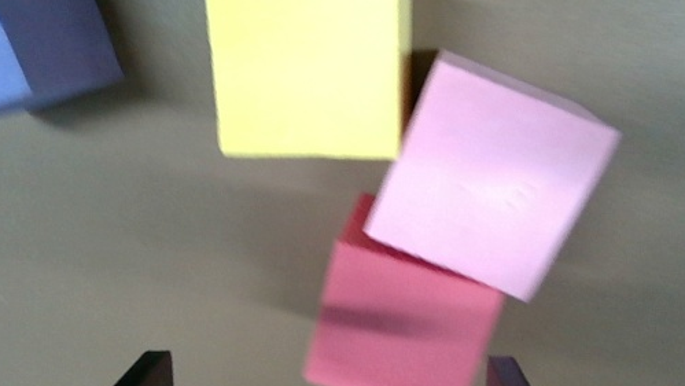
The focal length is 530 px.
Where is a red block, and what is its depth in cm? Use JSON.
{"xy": [401, 328], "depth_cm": 19.0}
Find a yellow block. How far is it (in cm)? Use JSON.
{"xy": [310, 59], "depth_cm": 16.5}
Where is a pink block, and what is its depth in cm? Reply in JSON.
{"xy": [493, 176], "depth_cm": 16.9}
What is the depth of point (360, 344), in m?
0.194
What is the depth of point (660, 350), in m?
0.240
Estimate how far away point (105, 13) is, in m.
0.237
